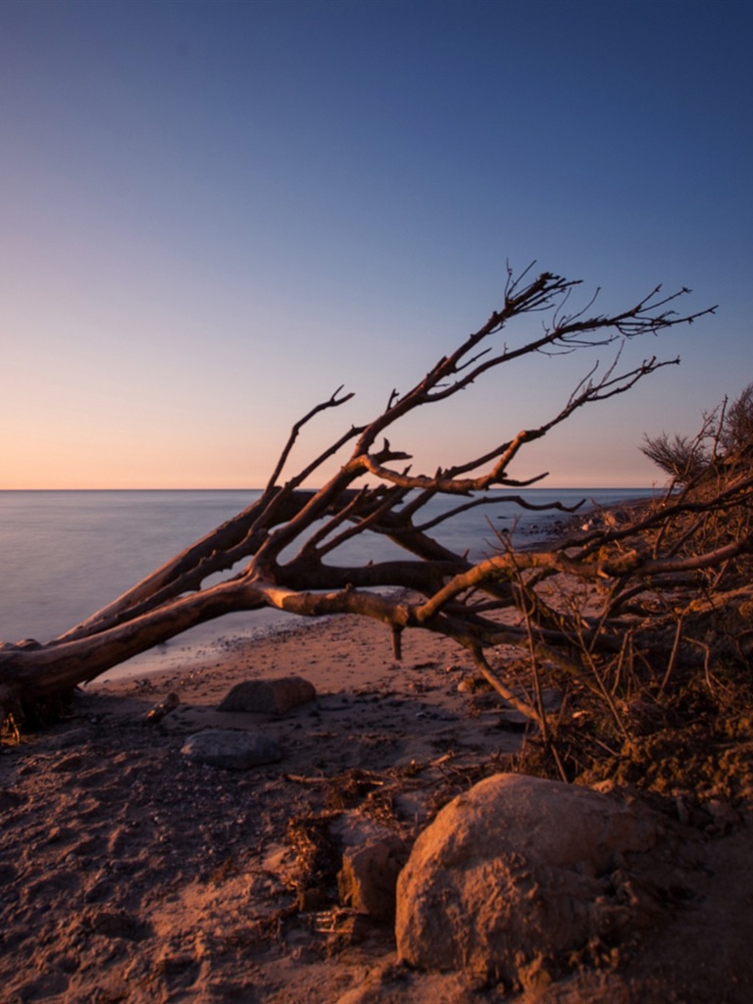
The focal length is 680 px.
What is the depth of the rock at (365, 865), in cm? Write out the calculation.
Opposite edges: (370, 818), (370, 916)
Actual size ≈ 35.2 cm
Size in the image = 916 − 818 = 98 px
Depth = focal length × actual size ÷ size in the image = 680 × 35.2 ÷ 98 = 244.2 cm
